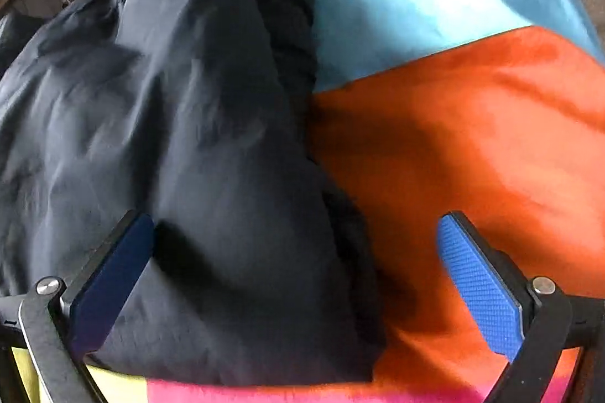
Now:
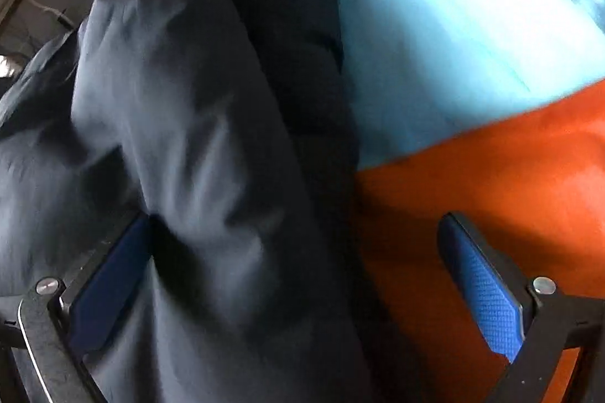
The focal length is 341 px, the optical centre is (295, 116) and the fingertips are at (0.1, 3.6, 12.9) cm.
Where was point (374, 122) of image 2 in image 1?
[330, 60]
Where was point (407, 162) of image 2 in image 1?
[351, 87]
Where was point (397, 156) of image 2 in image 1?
[344, 82]
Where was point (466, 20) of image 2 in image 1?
out of view
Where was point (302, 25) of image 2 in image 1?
out of view
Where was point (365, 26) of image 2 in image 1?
[332, 1]
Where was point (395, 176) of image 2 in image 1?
[341, 95]
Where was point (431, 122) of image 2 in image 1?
[370, 60]
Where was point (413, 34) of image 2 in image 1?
[365, 6]
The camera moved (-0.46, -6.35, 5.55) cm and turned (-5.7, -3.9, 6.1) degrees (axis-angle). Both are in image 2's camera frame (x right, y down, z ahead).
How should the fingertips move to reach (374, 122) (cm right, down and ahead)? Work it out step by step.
Match in image 1: (330, 60)
Lens distortion: small
With the camera's turn undone = (330, 60) rotated by (5.7, 3.9, -6.1) degrees = (346, 19)
Disparity in y = 19 - 122 = -103 px
Pixels from centre = 19 - 116 = -97 px
Depth = (focal length × move down - pixels from centre × move ahead) / disparity = (341 × (-6.35) - (-97) × 5.55) / (-103) = (-2165.35 - (-538.35)) / (-103) = -1627 / (-103) = 15.8 cm
Right of the camera = (x - centre x) × depth / focal length = (374 - 295) × 15.8 / 341 = 3.7 cm
Down from the camera = (y - centre y) × depth / focal length = (122 - 116) × 15.8 / 341 = 0.3 cm
Offset = (right, down, depth) - fingertips = (3.7, 0.3, 15.8) - (0.1, 3.6, 12.9) = (3.6, -3.3, 2.9) cm
Between the fingers? no
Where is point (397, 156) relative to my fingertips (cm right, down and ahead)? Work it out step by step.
Match in image 1: (344, 82)
Lens distortion: small
With the camera's turn undone = (344, 82) rotated by (5.7, 3.9, -6.1) degrees = (363, 40)
Disparity in y = 40 - 156 = -116 px
Pixels from centre = 40 - 116 = -76 px
Depth = (focal length × move down - pixels from centre × move ahead) / disparity = (341 × (-6.35) - (-76) × 5.55) / (-116) = (-2165.35 - (-421.8)) / (-116) = -1743.55 / (-116) = 15.0 cm
Right of the camera ≈ 4.7 cm
Down from the camera ≈ 1.8 cm
Offset = (right, down, depth) - fingertips = (4.7, 1.8, 15.0) - (0.1, 3.6, 12.9) = (4.6, -1.8, 2.1) cm
Between the fingers? no
